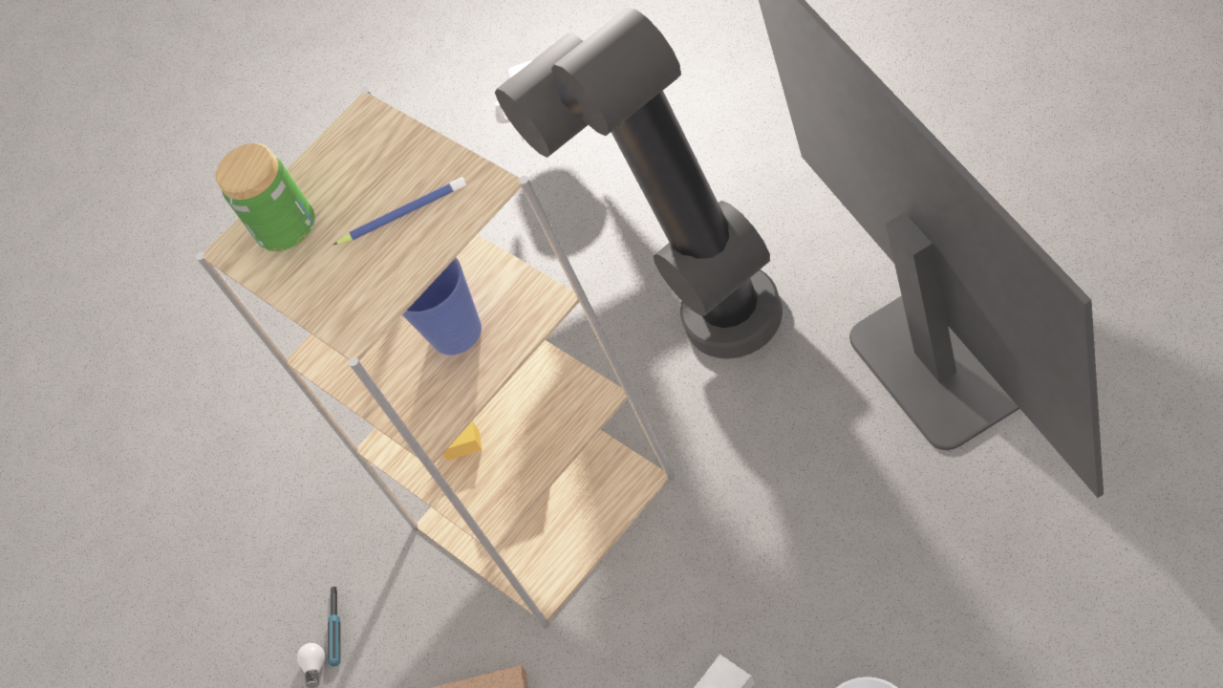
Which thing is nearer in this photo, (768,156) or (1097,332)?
(1097,332)

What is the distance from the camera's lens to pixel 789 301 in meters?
2.194

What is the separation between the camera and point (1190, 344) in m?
2.009

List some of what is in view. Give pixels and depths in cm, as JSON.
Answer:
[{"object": "pen", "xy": [403, 210], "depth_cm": 162.6}, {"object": "screwdriver", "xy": [333, 632], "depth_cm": 208.9}]

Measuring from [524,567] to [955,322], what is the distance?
60.0 centimetres

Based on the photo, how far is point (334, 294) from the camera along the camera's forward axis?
160.2 cm

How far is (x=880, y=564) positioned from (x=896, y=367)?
261 millimetres

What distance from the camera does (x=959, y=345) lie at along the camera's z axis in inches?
81.89

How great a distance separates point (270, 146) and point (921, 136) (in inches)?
49.30

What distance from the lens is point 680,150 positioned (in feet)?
6.385

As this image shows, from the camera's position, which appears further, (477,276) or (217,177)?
(477,276)

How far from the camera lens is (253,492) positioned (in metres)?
2.257

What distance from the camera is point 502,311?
5.882ft

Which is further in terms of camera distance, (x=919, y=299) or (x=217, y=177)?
(x=919, y=299)

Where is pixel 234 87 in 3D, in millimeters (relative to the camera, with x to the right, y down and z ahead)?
(-601, -409, 2701)

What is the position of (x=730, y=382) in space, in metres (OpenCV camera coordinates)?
(0.151, 0.049, 2.151)

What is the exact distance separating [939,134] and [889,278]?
9.41 inches

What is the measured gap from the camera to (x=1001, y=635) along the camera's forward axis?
1877 millimetres
